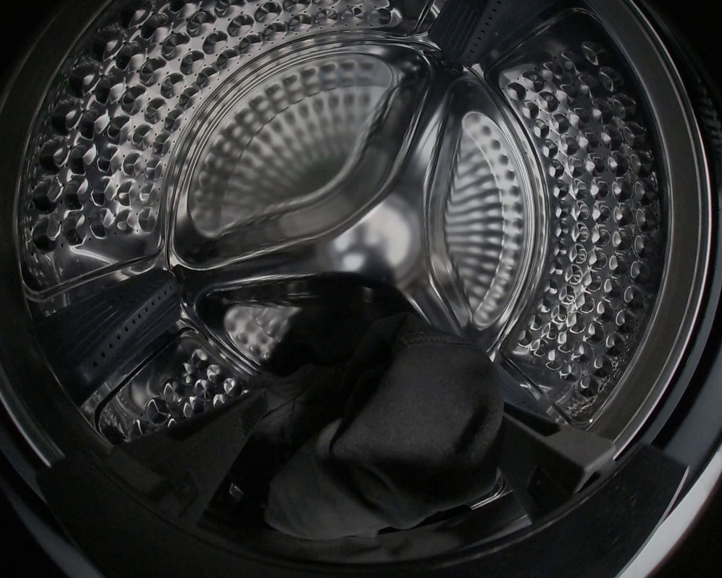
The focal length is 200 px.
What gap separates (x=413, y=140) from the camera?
0.170 meters

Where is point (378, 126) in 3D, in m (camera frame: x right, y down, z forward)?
(0.018, -0.164, 0.171)

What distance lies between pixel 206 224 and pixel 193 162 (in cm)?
8.1

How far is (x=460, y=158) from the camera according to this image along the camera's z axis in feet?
0.638

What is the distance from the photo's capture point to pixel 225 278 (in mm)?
207

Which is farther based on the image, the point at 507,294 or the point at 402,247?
the point at 507,294

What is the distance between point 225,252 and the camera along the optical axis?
0.658 feet

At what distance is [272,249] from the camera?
192 mm

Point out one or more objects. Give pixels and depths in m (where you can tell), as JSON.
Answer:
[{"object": "black garment", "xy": [422, 428]}, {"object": "drum", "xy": [297, 145], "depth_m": 0.189}]

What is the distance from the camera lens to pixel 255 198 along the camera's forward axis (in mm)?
194

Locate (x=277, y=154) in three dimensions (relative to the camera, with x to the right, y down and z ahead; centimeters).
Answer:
(-9.2, -15.0, 19.1)

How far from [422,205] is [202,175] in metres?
0.255

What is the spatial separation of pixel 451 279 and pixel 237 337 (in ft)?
0.935

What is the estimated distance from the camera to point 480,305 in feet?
0.883

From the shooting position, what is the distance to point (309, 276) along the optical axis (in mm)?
199

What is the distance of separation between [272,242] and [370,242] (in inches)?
3.84
